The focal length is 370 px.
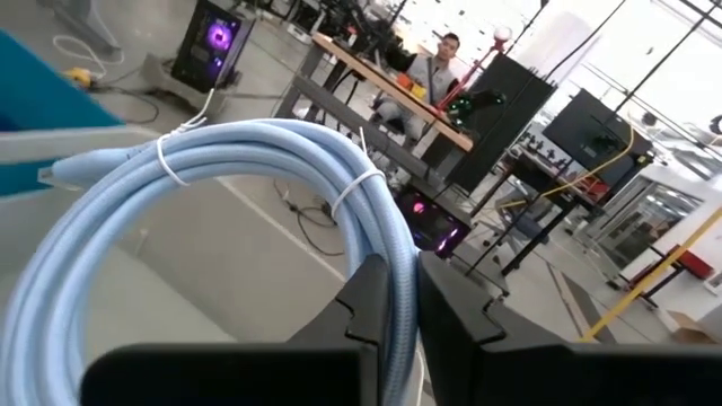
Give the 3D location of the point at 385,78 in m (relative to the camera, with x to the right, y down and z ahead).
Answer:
(0.142, -0.808, 2.336)

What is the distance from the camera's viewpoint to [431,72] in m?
2.86

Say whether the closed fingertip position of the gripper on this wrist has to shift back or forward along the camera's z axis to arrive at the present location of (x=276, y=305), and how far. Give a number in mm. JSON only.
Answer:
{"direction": "forward", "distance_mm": 102}

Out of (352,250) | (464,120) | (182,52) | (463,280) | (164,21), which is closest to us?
(463,280)

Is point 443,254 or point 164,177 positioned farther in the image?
point 443,254

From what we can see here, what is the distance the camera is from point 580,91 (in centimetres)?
232.9

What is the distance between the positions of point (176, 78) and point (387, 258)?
8.364 feet

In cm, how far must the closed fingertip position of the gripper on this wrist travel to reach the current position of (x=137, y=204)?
8.6

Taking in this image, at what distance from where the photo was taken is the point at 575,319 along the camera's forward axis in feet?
10.81

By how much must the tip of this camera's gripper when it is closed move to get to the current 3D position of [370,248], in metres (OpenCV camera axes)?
(-0.008, -0.005, -0.001)

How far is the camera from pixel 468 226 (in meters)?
2.19

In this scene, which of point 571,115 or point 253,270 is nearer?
point 253,270

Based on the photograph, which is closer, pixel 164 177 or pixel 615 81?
pixel 164 177

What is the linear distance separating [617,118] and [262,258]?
2695 millimetres

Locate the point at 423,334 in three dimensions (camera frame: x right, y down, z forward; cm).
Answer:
(1.5, 3.2, 8.9)

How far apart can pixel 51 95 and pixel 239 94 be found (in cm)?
309.9

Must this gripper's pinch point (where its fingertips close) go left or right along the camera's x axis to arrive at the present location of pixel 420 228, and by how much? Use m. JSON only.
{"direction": "right", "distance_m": 0.341}

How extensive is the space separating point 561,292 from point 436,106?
8.137 ft

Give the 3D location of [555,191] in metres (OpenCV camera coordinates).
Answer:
(1.239, -0.086, 2.338)

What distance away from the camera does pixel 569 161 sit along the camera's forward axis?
241.7cm

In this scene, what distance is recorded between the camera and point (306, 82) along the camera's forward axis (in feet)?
8.03

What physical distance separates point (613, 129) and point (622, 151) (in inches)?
7.00

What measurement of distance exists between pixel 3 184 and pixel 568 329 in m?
3.56

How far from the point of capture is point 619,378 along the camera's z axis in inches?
1.38

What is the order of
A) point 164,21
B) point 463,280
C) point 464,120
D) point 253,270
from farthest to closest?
point 164,21
point 464,120
point 253,270
point 463,280

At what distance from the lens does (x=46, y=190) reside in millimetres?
164

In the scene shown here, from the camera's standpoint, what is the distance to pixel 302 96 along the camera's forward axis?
2.60 metres
